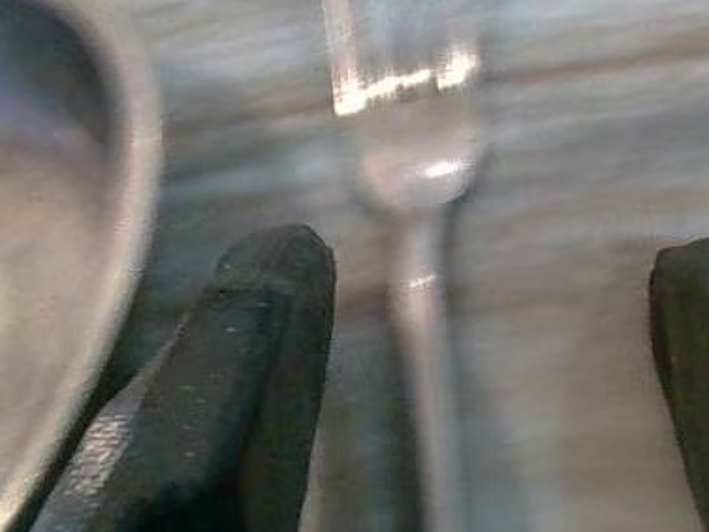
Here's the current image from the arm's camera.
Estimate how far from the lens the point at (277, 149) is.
around 12.7 centimetres
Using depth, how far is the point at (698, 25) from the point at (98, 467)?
around 10.6 centimetres
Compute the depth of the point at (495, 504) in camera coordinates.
around 8.6 centimetres
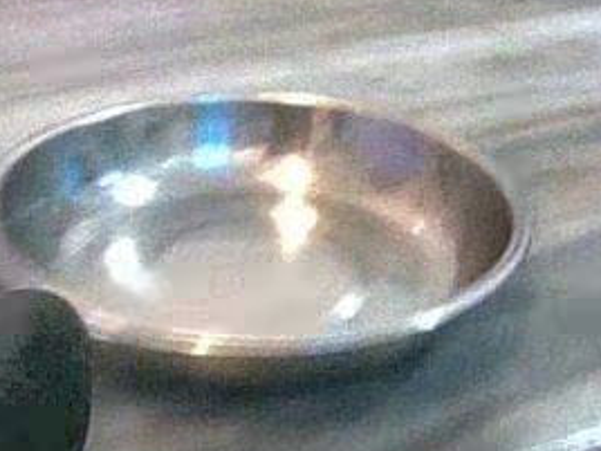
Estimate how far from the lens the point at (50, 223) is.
around 28.1 centimetres
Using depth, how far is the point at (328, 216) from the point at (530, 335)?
around 7.9 centimetres
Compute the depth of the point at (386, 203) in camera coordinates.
around 31.4 centimetres
